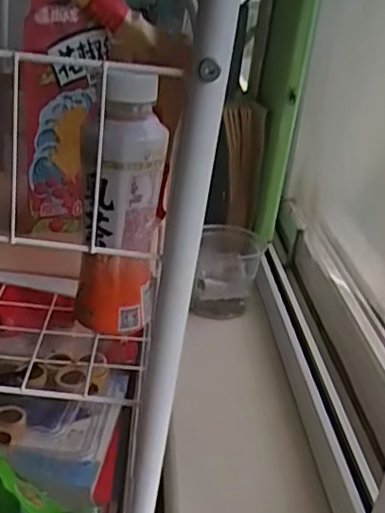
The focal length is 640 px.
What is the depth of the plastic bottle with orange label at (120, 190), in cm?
43.9
